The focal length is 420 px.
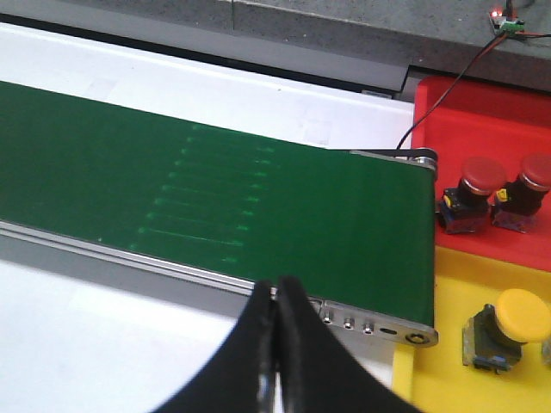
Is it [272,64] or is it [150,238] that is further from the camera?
[272,64]

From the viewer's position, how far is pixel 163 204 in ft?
1.119

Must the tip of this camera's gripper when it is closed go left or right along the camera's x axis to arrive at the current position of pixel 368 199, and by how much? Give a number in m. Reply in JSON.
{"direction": "right", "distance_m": 0.076}

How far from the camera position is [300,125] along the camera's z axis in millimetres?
510

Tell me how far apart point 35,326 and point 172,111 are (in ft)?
0.913

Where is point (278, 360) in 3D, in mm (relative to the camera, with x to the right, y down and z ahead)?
(1, 36, 94)

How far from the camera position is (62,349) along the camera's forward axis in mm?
336

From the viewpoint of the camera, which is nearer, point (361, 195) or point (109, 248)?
point (109, 248)

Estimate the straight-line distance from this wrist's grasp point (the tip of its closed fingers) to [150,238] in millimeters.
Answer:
225

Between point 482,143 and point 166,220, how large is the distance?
15.09 inches

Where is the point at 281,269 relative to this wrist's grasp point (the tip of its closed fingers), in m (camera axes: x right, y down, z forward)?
(0.003, 0.021, 0.193)

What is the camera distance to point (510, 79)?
1.579ft

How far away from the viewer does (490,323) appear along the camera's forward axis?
31.2cm

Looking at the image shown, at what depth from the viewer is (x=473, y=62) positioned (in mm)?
470

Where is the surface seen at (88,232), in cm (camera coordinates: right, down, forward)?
(-13.9, 2.7, 32.2)

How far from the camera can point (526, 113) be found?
514 millimetres

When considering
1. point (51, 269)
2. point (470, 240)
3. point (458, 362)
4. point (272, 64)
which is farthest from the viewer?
point (272, 64)

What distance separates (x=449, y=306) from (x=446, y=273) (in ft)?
0.100

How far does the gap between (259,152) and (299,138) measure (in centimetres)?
12.7

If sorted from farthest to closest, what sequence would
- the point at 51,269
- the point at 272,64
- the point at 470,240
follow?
the point at 272,64 > the point at 470,240 > the point at 51,269

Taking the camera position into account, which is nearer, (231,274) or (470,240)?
(231,274)

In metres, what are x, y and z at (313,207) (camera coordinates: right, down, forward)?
(0.034, 0.009, 0.345)

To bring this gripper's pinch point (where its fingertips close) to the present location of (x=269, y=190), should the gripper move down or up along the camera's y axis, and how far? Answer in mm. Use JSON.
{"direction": "up", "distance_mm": 37}

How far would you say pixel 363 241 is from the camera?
328 mm

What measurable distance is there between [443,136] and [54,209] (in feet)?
1.383

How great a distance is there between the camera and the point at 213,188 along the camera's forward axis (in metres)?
0.353

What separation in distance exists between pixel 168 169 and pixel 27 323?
0.168 m
